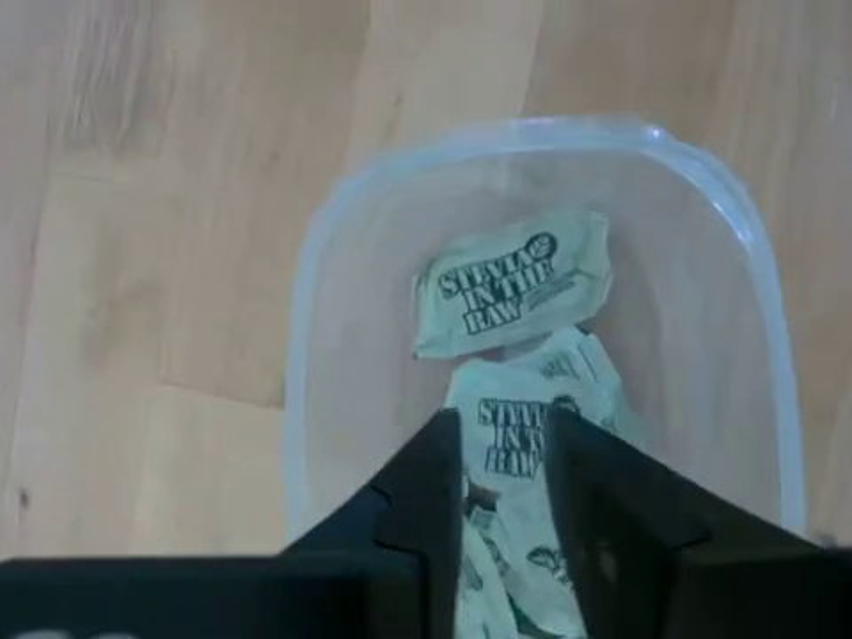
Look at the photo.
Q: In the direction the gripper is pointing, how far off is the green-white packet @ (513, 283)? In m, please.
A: 0.043 meters in the pointing direction.
